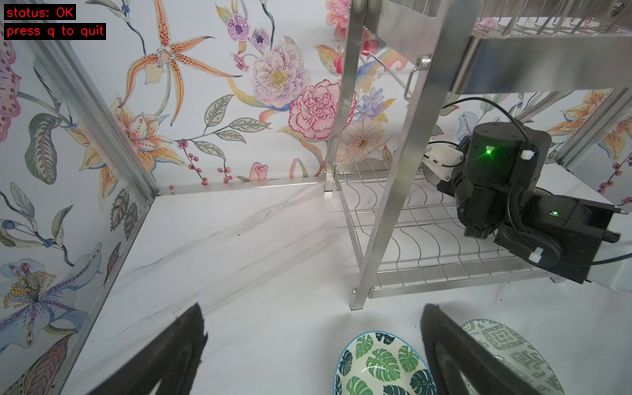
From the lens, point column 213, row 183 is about 59 cm away.
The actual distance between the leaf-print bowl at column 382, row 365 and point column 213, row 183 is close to 53 cm.
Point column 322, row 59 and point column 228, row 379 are 53 cm apart.
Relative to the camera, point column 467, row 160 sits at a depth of 28 cm.
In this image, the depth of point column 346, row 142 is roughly 57 cm.
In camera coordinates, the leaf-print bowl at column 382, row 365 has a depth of 31 cm.
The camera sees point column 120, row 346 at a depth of 33 cm.
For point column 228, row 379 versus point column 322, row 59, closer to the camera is point column 228, row 379.
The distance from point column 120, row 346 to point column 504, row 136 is 58 cm.
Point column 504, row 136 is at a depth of 25 cm.
